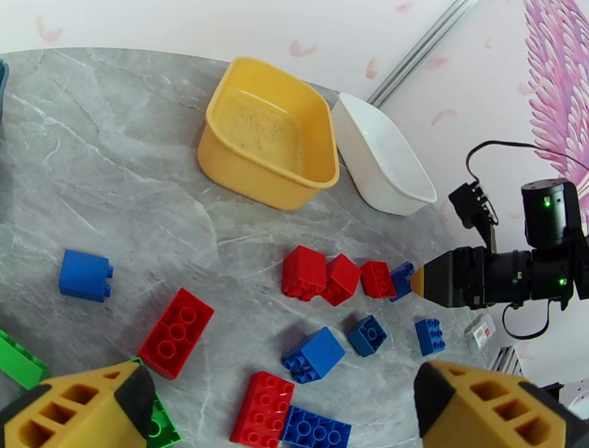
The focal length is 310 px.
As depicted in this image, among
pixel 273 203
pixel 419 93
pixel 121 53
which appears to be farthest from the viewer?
pixel 419 93

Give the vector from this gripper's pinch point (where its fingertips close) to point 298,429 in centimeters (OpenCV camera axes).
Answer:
(0.8, 11.1, 12.0)

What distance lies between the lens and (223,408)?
207 mm

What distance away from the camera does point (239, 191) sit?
1.086 ft

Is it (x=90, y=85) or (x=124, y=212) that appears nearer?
(x=124, y=212)

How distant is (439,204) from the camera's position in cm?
68.9

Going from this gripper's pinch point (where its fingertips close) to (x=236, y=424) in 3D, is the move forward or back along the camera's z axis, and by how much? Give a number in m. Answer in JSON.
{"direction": "forward", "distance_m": 0.109}

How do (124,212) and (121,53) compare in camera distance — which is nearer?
(124,212)

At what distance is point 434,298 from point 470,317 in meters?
0.268

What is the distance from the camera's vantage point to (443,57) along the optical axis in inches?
23.83

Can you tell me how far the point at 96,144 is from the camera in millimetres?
270

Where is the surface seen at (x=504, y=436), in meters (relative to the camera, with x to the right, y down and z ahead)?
(0.048, 0.045, 0.041)

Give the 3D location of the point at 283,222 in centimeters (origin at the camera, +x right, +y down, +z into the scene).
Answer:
(-0.2, -0.9, 35.3)

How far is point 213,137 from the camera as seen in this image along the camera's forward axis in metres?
0.283

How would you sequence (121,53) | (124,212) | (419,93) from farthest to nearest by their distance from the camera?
(419,93), (121,53), (124,212)

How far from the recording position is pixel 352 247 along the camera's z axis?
0.395 m

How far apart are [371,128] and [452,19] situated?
1.314 feet

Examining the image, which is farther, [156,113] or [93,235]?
[156,113]

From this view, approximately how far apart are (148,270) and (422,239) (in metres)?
0.452

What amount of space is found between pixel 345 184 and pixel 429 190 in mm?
168

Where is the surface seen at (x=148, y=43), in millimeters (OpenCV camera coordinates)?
(-228, -310, 400)

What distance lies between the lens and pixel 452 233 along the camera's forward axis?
2.184ft

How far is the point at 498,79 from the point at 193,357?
0.784m

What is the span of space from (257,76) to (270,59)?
14.9 centimetres

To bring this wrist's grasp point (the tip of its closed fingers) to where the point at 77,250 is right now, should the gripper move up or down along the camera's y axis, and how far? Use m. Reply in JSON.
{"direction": "up", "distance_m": 0.033}

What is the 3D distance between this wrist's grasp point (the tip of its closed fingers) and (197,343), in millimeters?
161

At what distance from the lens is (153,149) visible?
309 mm
